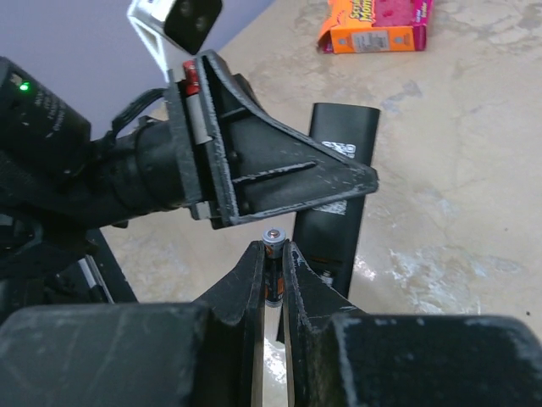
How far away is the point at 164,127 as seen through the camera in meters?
0.202

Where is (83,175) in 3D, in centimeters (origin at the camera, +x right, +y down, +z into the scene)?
(-12.4, -2.1, 21.1)

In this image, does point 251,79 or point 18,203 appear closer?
point 18,203

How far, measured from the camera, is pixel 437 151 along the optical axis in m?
0.388

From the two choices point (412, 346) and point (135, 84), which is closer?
point (412, 346)

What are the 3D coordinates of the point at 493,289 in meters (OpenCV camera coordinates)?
(0.202, 0.076, 0.309)

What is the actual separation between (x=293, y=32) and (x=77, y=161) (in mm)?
487

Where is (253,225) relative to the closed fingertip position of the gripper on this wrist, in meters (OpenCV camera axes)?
(-0.029, 0.003, 0.278)

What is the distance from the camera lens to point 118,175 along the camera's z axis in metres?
0.207

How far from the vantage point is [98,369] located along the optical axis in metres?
0.030

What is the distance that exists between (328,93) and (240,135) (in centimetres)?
32.7

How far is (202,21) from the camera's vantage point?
213 mm

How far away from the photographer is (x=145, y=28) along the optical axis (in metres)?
0.189

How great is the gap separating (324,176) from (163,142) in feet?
0.321

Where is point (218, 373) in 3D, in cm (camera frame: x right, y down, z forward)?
(-0.9, 2.4, 4.8)

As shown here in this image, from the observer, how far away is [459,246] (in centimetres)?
33.6

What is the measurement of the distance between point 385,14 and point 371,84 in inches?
3.81

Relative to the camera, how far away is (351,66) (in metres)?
0.489

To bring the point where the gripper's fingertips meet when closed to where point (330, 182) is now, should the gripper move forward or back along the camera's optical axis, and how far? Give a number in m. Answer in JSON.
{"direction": "forward", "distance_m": 0.035}

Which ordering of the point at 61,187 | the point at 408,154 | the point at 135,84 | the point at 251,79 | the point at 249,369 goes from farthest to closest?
the point at 135,84, the point at 251,79, the point at 408,154, the point at 61,187, the point at 249,369

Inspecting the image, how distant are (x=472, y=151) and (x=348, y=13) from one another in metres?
0.266

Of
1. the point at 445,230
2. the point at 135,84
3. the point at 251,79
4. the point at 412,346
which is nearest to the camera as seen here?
the point at 412,346

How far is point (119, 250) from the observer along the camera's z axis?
0.486 m

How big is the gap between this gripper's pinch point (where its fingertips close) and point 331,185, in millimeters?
56

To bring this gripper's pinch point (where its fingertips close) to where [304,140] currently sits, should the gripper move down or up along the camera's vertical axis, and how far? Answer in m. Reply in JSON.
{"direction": "up", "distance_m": 0.056}

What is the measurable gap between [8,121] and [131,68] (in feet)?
1.549
